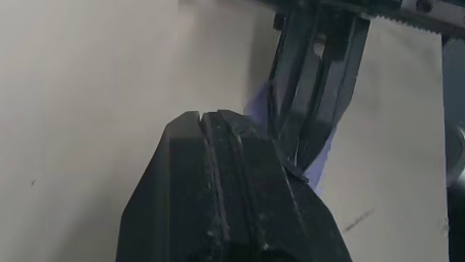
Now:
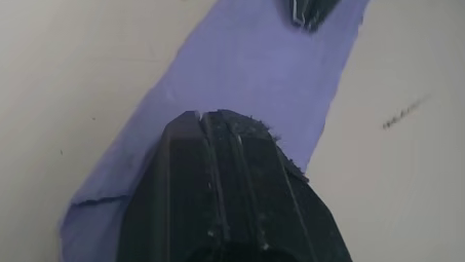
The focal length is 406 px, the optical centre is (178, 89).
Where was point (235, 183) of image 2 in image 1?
on the gripper
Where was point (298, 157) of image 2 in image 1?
hidden
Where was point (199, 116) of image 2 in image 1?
on the gripper
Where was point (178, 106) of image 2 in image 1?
hidden
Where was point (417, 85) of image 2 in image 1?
[364, 208]
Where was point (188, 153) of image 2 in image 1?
on the gripper
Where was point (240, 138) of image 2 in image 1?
on the gripper
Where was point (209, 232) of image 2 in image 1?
on the gripper
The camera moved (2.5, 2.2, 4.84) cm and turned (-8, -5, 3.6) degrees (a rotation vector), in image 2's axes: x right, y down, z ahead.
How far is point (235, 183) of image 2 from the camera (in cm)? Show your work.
Same point in image 1: it moves with the camera, so can't triangulate
Depth by eye ≈ 6.3 cm
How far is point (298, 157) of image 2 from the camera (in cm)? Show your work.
Same point in image 1: hidden, so can't triangulate
Depth by eye ≈ 10.2 cm
